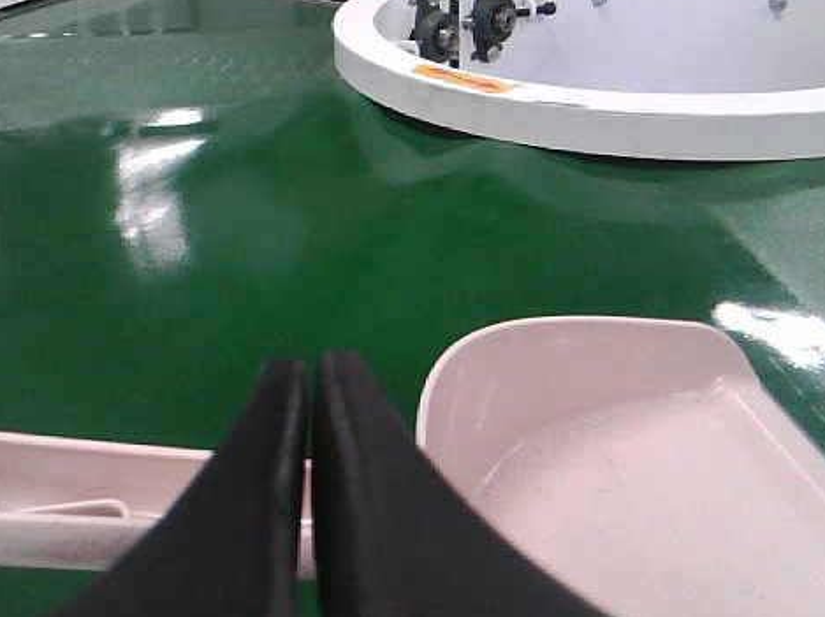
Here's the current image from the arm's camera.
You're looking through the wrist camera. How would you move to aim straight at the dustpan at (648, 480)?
right: 0.125 meters, down: 0.140 meters
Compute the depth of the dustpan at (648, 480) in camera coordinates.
0.316 meters
